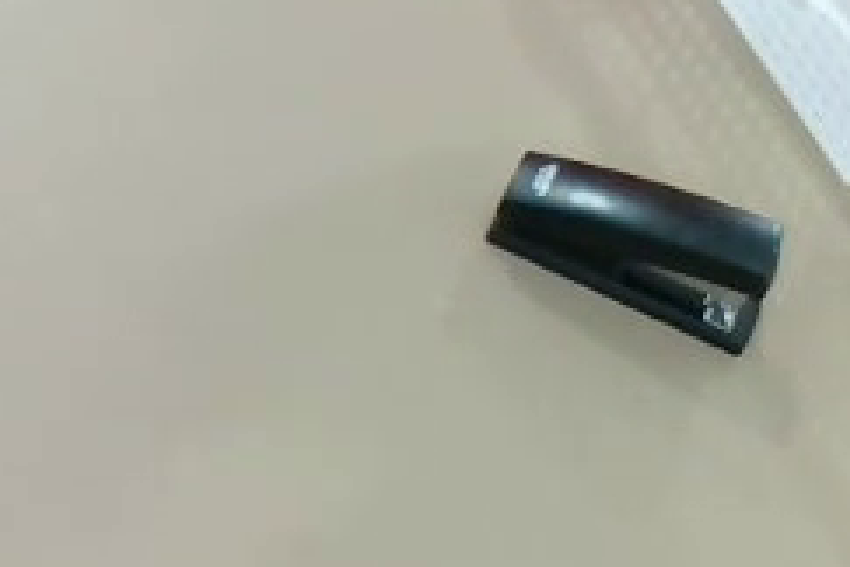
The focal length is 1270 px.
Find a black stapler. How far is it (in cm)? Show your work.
Position in the image: (680, 257)
Edges: (509, 189), (765, 292)
Size in the image = √((765 - 509)² + (292 - 189)²) = 276 px
Real size ≈ 11.0 cm
Distance = focal length · real size / size in the image = 1270 · 11.0 / 276 = 50.6 cm
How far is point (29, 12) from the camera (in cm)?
54.4
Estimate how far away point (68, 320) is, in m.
0.488
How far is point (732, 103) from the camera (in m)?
0.590
